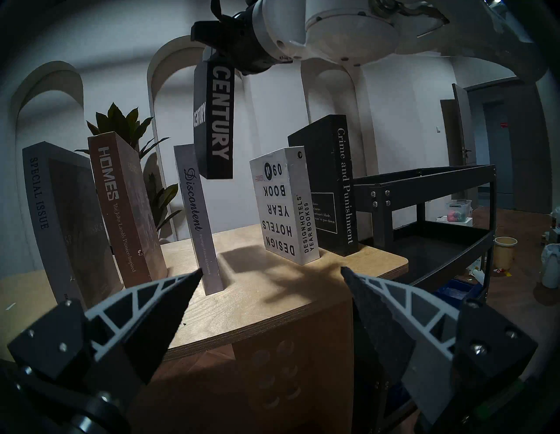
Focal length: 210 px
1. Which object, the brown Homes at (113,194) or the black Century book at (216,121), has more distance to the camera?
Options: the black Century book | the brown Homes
the black Century book
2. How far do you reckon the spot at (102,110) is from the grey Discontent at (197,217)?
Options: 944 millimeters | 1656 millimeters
1656 millimeters
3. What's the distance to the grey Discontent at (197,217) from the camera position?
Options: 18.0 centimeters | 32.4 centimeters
32.4 centimeters
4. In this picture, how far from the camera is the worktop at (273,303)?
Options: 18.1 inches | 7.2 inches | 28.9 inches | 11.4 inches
11.4 inches
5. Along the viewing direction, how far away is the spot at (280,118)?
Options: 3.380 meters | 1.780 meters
1.780 meters
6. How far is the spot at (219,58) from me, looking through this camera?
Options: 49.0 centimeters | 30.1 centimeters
30.1 centimeters
